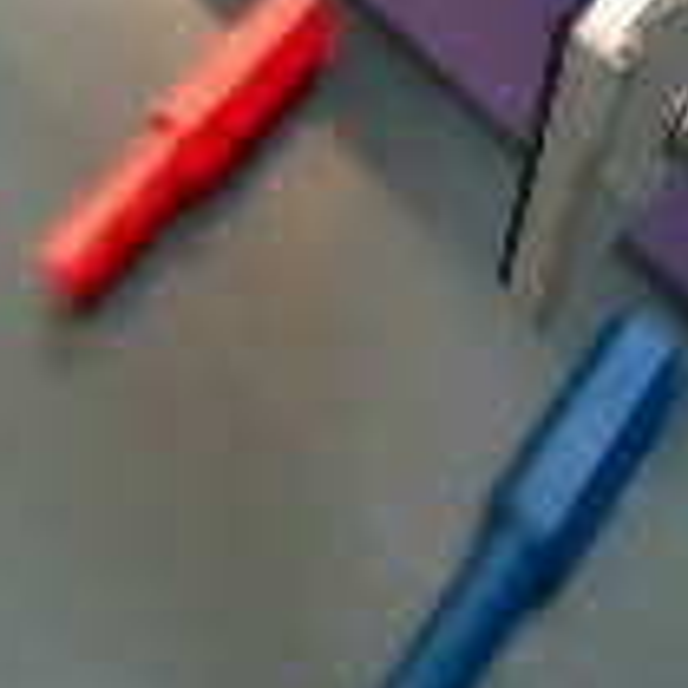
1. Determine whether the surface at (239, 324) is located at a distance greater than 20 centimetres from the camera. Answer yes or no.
yes
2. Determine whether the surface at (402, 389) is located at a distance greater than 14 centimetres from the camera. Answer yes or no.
yes
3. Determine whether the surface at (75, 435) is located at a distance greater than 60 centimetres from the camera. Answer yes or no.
no
